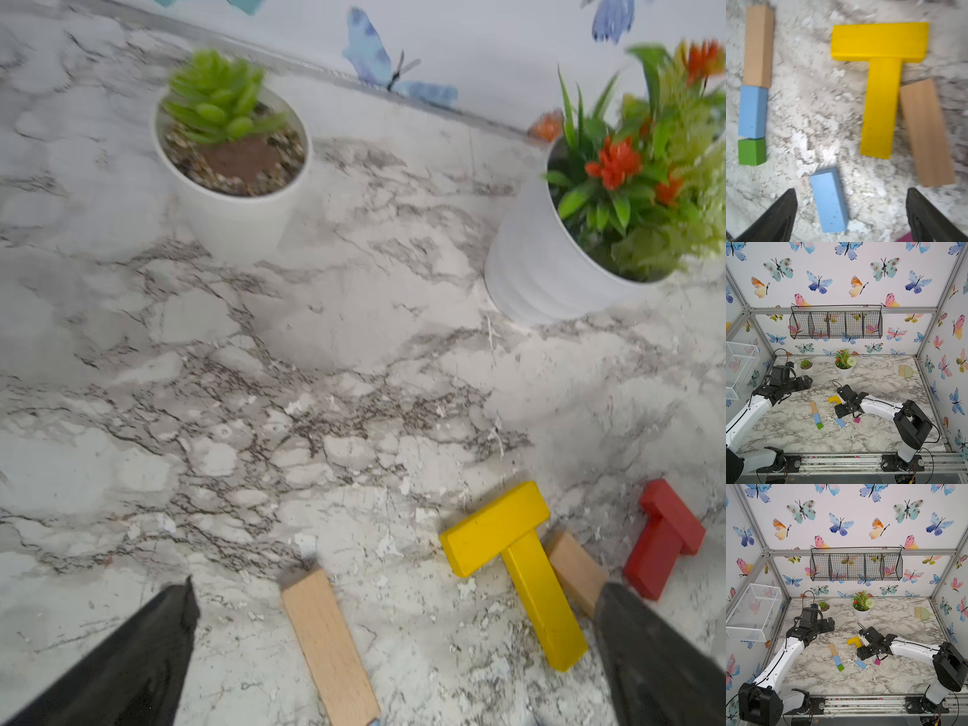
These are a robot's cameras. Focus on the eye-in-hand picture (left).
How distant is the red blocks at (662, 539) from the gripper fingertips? Around 14.7 in to the red blocks at (662, 539).
